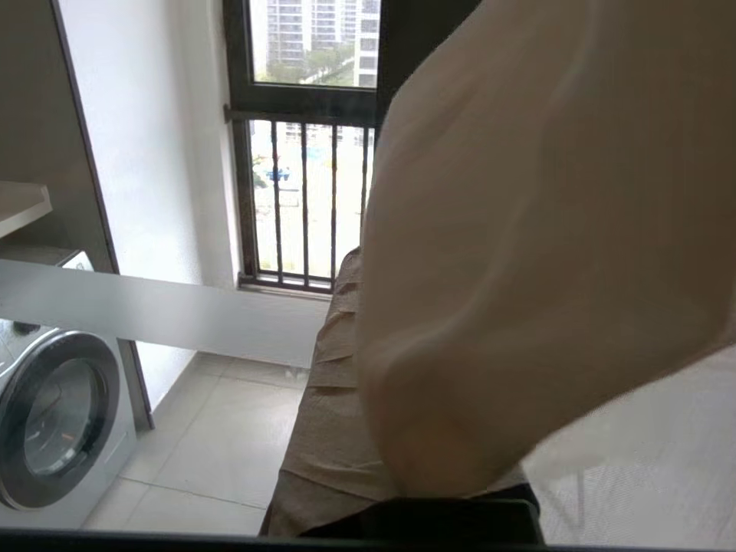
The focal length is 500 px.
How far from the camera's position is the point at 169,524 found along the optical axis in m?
1.514

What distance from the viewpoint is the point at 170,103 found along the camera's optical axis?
5.554 ft

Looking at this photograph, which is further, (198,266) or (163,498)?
(198,266)

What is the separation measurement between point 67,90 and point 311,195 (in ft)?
3.143

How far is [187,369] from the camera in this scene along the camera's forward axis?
6.837ft

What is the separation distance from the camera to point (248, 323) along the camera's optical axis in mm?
384

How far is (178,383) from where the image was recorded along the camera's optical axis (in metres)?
2.013

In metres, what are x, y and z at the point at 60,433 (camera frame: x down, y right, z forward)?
(0.443, -0.860, 1.324)

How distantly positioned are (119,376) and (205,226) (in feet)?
2.404

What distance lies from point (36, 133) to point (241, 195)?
84.2 centimetres

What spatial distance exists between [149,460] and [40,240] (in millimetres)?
844

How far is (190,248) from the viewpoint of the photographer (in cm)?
197.7

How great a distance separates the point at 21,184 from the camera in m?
1.394

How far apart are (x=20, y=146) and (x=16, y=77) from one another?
19.5 cm

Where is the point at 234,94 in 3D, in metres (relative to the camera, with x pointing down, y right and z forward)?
(-0.697, -0.513, 1.881)

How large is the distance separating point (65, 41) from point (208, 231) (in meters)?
0.933

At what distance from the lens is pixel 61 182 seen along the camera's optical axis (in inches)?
54.41

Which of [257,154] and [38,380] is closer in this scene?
[38,380]

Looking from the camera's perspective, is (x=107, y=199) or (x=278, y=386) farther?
(x=278, y=386)

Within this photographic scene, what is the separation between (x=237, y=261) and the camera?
2.166 meters

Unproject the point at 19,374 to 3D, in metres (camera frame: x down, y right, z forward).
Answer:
(0.241, -0.849, 1.148)

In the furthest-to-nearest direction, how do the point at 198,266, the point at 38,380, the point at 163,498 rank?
the point at 198,266 → the point at 163,498 → the point at 38,380

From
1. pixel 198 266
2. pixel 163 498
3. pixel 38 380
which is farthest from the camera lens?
pixel 198 266
